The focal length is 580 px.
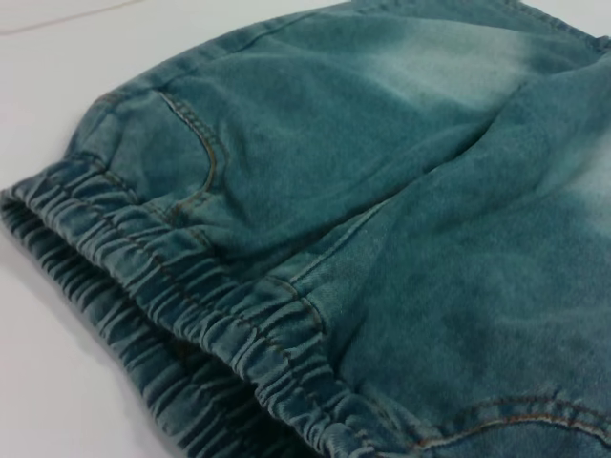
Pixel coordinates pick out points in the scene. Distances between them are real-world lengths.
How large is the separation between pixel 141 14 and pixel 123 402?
0.967 ft

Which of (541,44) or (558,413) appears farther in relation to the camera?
(541,44)

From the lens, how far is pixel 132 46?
38.8 cm

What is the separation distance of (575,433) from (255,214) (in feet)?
0.558

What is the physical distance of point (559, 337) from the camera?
0.867ft

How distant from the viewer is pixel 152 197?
0.938 feet

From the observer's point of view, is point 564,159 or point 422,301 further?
point 564,159

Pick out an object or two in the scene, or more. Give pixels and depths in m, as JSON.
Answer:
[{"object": "waistband", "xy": [191, 304], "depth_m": 0.244}]

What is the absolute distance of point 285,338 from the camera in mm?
237

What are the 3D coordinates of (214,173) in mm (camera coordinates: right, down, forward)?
(-45, -31, 310)

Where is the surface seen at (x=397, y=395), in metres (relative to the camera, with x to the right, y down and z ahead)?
(0.041, 0.067, 0.241)

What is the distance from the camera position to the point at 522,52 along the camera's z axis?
48.3 centimetres

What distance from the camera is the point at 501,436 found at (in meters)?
0.230

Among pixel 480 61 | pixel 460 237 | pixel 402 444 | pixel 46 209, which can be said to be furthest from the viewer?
pixel 480 61

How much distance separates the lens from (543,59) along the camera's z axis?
0.482 m

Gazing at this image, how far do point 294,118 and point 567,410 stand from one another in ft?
0.716

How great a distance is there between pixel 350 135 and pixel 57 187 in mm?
175

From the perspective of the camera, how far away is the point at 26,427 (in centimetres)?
21.7
